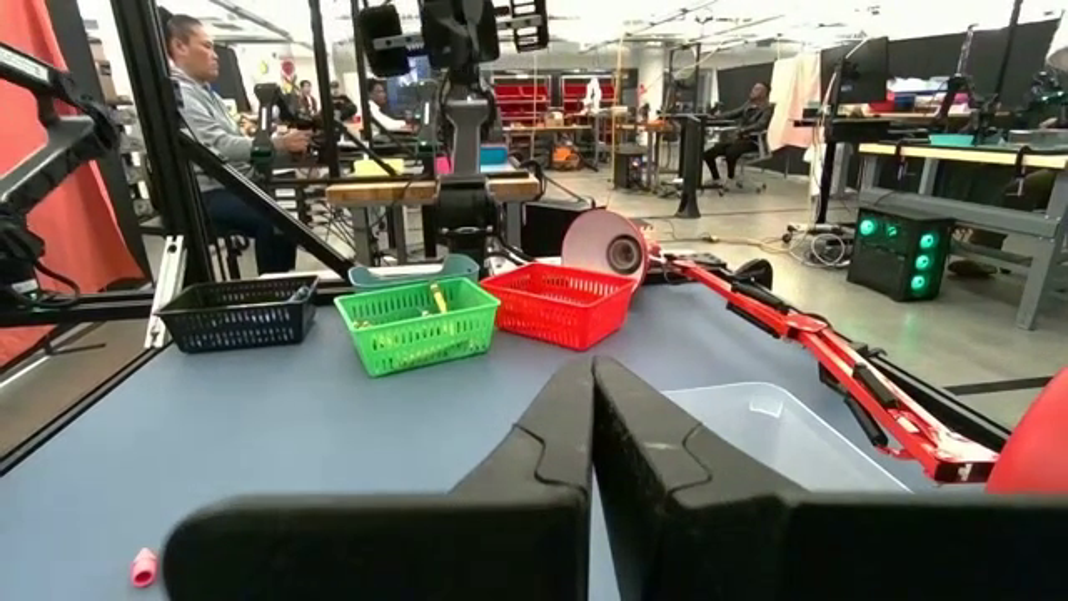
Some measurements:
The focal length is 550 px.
(1) Does the green basket seen at (406, 339) measure wider than 2.8 inches?
Solution: Yep
(2) Relative to the green basket seen at (406, 339), how far left/right, up/down and forward/back is the black basket seen at (246, 314), using the camera's directions? Give it in inches. Positive means right and down and forward.
Solution: [-7.4, -0.9, +2.5]
